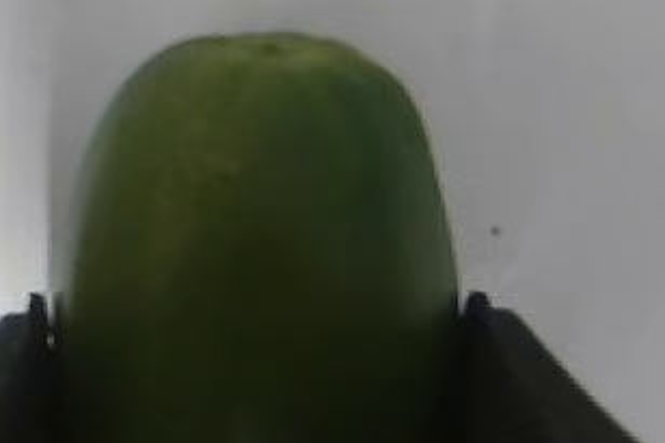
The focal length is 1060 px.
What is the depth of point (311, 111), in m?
0.102
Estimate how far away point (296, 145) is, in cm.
10.0
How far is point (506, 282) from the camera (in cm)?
13.8
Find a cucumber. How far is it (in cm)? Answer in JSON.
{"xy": [255, 307], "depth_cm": 9.7}
